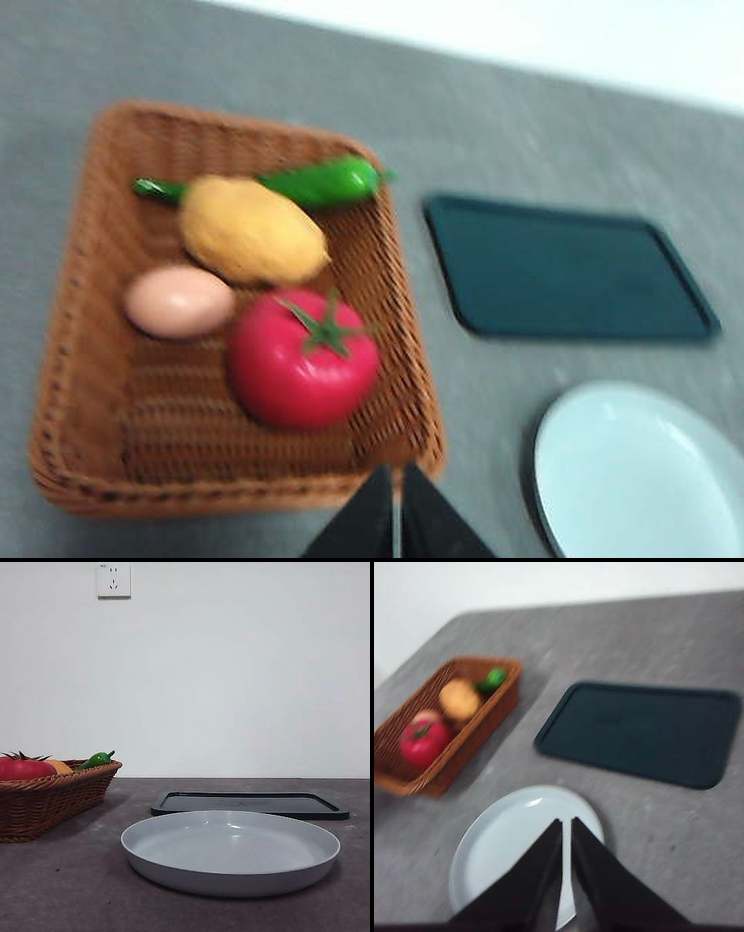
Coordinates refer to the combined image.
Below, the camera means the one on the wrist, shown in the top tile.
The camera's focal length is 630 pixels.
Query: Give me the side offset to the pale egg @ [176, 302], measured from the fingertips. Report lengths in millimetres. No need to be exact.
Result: left: 127
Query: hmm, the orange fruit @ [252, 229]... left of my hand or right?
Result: left
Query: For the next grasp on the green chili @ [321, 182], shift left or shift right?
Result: left
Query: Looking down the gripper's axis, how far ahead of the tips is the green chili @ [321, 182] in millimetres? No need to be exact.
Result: 343
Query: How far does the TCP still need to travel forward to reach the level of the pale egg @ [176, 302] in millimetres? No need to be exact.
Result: 235
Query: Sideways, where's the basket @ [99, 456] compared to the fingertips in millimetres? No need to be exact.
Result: left: 149
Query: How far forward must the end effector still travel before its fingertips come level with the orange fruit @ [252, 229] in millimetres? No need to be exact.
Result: 277
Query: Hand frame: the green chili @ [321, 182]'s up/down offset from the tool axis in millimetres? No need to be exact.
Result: up: 16
